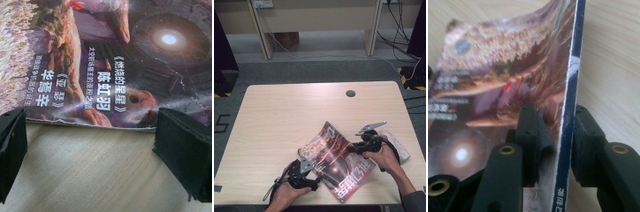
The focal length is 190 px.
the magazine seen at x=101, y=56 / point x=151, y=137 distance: 6 cm
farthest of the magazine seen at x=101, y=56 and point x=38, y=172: the magazine seen at x=101, y=56
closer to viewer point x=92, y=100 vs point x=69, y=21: point x=92, y=100
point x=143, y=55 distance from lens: 13 cm
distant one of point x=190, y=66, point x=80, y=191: point x=190, y=66
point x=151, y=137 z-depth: 11 cm
